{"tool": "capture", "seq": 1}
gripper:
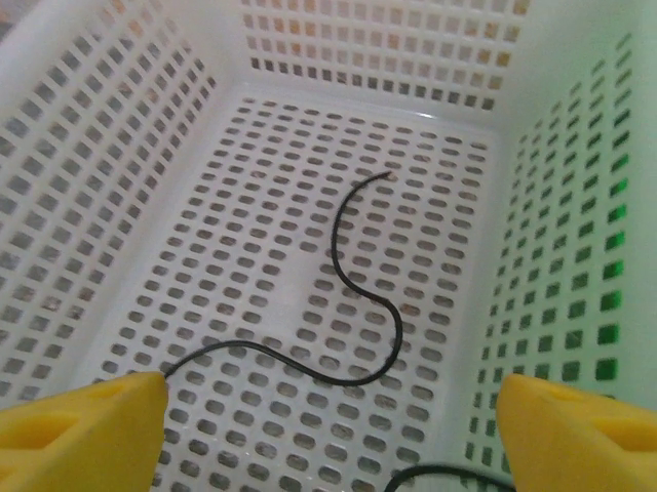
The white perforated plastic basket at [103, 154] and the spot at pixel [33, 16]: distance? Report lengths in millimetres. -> Somewhere around 64 millimetres.
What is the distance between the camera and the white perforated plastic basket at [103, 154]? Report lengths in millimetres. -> 208 millimetres, roughly.
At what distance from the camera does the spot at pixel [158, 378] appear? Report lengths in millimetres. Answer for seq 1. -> Roughly 89 millimetres from the viewpoint.
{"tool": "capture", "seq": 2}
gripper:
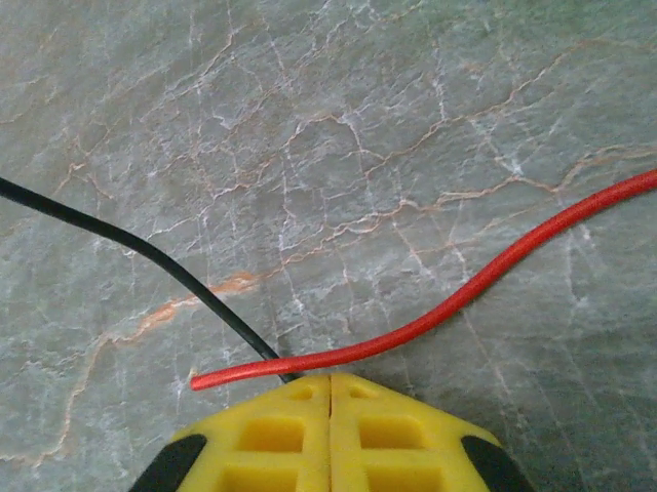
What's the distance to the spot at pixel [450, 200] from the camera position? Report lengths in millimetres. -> The camera is 85 millimetres from the spot at pixel [450, 200].
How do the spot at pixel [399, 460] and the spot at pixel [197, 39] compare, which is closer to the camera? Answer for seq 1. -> The spot at pixel [399, 460] is the nearer one.
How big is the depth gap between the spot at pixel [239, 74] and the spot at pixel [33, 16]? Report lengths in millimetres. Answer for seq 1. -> Roughly 99 millimetres.
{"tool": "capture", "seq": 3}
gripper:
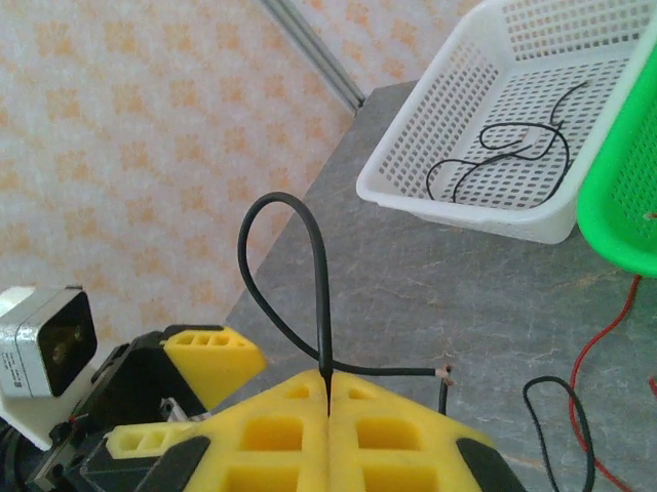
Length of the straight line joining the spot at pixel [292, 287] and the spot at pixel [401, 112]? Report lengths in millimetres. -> Around 324 millimetres.
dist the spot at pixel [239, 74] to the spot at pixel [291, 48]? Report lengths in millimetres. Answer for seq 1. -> Somewhere around 43 millimetres.
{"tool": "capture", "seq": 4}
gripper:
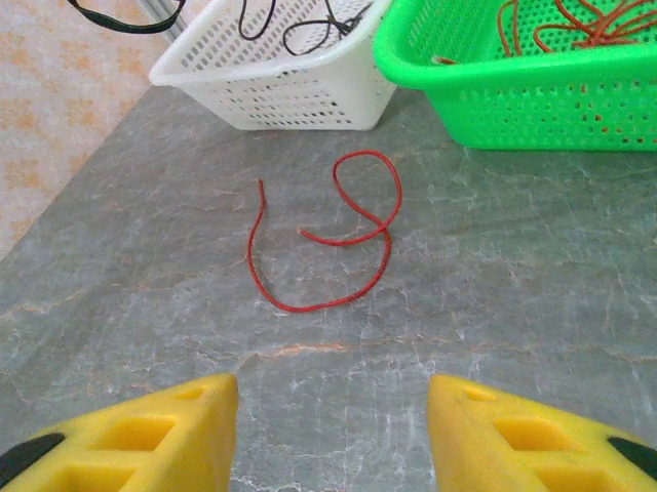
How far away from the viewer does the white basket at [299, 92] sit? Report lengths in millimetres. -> The white basket at [299, 92] sits about 339 millimetres away.
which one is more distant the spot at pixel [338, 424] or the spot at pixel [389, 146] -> The spot at pixel [389, 146] is the more distant one.
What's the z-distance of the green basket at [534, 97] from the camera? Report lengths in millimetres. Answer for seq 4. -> It's roughly 226 millimetres from the lens.
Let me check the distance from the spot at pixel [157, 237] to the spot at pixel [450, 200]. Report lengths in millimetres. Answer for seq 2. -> They're about 94 millimetres apart.
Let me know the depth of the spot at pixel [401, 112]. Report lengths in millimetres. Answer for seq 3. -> The spot at pixel [401, 112] sits about 535 millimetres away.
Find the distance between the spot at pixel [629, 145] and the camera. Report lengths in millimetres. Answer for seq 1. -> 134 millimetres or so.
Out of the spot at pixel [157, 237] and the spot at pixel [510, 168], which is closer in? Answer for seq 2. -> The spot at pixel [510, 168], I think.
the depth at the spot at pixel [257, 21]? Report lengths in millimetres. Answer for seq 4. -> About 495 millimetres from the camera.
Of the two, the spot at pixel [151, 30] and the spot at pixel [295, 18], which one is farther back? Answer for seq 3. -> The spot at pixel [295, 18] is the more distant one.
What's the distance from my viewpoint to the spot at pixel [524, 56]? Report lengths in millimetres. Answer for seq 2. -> 83 millimetres or so.
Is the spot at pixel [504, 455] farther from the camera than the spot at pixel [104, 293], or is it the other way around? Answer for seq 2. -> It would be the spot at pixel [104, 293].
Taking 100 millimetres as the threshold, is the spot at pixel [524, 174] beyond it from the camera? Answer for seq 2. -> No.
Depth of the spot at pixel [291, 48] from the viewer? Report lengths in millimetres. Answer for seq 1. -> 258 millimetres or so.
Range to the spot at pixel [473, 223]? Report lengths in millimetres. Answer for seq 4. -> 276 millimetres from the camera.
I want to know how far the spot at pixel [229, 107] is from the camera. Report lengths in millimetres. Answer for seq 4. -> The depth is 411 millimetres.
